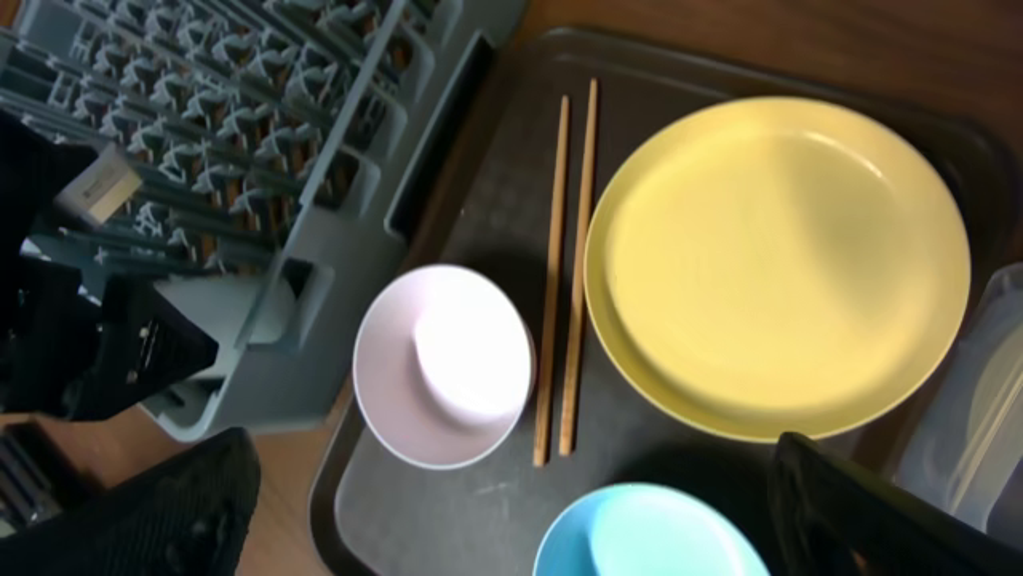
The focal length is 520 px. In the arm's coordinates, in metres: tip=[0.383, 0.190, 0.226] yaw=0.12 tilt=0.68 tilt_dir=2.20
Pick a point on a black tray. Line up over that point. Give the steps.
Black tray: pixel (409, 520)
Going straight down, the gripper lands at: (645, 402)
Gap right in the picture: about -0.162 m
Gap up in the picture: about -0.086 m
Picture right, in the arm's axes = (cos(yaw), sin(yaw)) = (cos(0.12), sin(0.12)) = (0.993, 0.120)
Picture up, in the arm's axes = (-sin(yaw), cos(yaw)) = (-0.120, 0.993)
Move = gap right * picture right + gap up * picture up = -0.162 * (0.993, 0.120) + (-0.086) * (-0.120, 0.993) = (-0.151, -0.105) m
Goal = tip + move = (0.383, 0.190) + (-0.151, -0.105) = (0.232, 0.085) m
Length of the move = sqrt((-0.151)^2 + (-0.105)^2) = 0.184 m
Lined up already (within 0.02 m)? 0.184 >= 0.02, so no
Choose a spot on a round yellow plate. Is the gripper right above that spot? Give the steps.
Round yellow plate: pixel (779, 250)
Going straight down, the gripper lands at: (645, 402)
Gap right in the picture: about 0.075 m
Gap up in the picture: about 0.085 m
Picture right, in the arm's axes = (cos(yaw), sin(yaw)) = (cos(0.12), sin(0.12)) = (0.993, 0.120)
Picture up, in the arm's axes = (-sin(yaw), cos(yaw)) = (-0.120, 0.993)
Move = gap right * picture right + gap up * picture up = 0.075 * (0.993, 0.120) + 0.085 * (-0.120, 0.993) = (0.064, 0.093) m
Goal = tip + move = (0.383, 0.190) + (0.064, 0.093) = (0.447, 0.283) m
Length of the move = sqrt(0.064^2 + 0.093^2) = 0.113 m
Lined up (within 0.02 m)? 0.113 >= 0.02, so no
